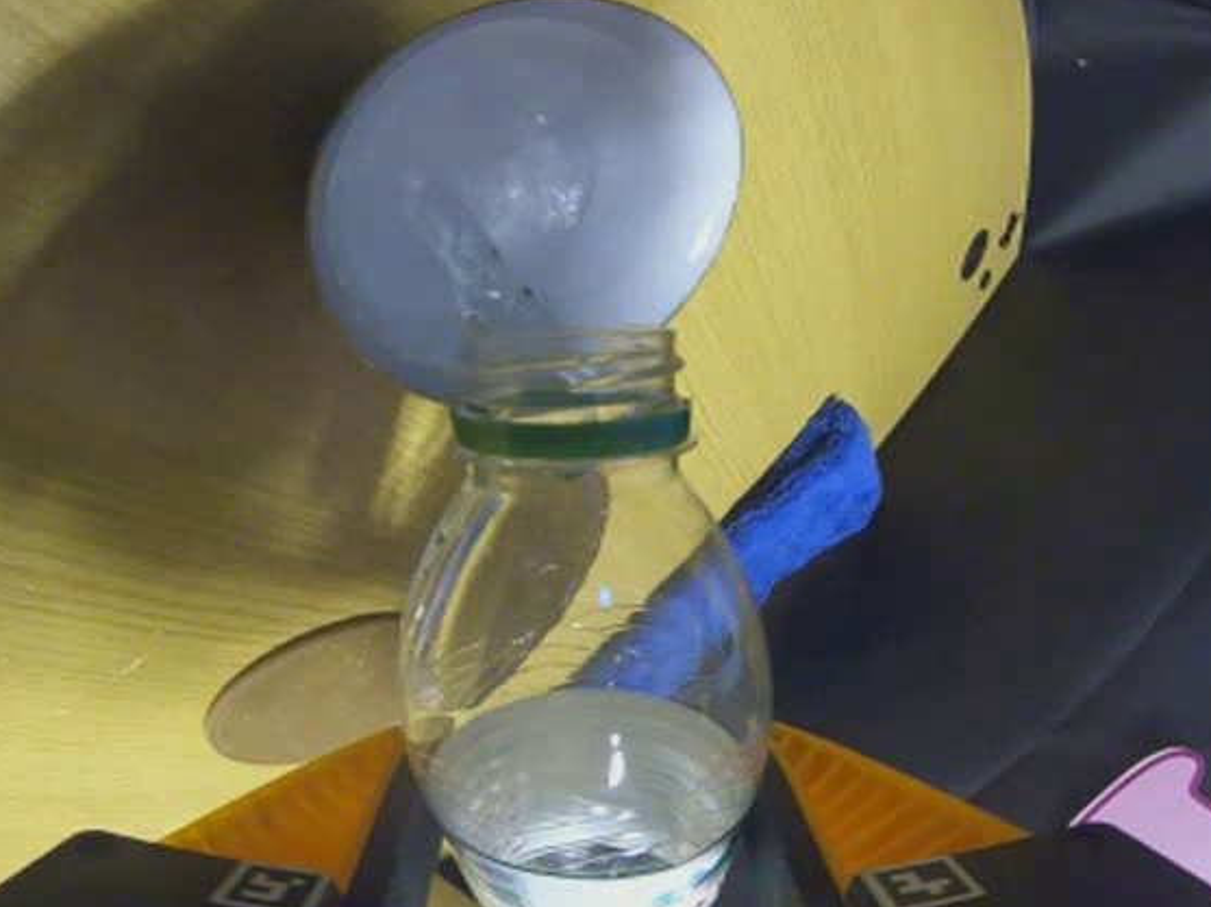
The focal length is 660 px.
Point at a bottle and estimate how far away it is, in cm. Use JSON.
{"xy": [577, 625], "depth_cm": 9.6}
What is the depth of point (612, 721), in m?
0.097
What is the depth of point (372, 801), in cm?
10.6
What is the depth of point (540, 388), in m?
0.093
